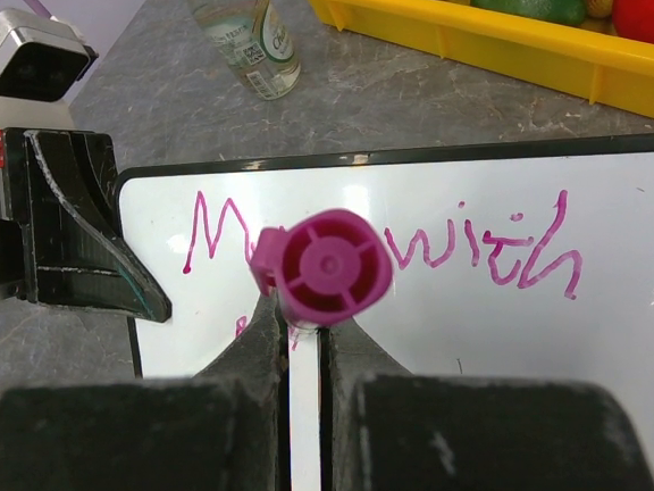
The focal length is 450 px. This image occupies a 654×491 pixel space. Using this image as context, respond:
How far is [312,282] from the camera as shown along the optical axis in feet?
0.246

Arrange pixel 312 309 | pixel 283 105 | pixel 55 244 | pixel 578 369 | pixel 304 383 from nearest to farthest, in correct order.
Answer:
pixel 312 309, pixel 578 369, pixel 304 383, pixel 55 244, pixel 283 105

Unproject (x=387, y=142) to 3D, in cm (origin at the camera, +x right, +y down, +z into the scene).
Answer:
(5.0, -8.5, 36.8)

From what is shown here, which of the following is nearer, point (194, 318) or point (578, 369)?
point (578, 369)

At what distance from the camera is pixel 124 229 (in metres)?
0.250

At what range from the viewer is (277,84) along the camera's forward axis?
431mm

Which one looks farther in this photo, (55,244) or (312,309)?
(55,244)

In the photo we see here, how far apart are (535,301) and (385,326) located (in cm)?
5.9

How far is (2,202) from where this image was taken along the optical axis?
0.765 feet

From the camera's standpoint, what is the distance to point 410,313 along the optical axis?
0.184m

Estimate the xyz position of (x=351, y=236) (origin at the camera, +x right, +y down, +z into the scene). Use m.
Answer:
(0.004, -0.001, 0.076)

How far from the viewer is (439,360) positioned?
0.182m

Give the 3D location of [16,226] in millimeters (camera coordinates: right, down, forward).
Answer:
(-176, -11, 243)

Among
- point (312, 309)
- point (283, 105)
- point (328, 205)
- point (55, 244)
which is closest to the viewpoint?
point (312, 309)

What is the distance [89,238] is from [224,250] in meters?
0.090

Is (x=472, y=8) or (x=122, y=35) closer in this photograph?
(x=472, y=8)

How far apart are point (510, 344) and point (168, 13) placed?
2.196ft

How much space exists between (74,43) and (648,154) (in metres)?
0.280

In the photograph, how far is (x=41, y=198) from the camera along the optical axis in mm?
242

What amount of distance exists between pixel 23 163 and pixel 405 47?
0.326m

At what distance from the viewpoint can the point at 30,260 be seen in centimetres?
24.4

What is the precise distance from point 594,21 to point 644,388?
29.0cm

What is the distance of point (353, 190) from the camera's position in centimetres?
18.8
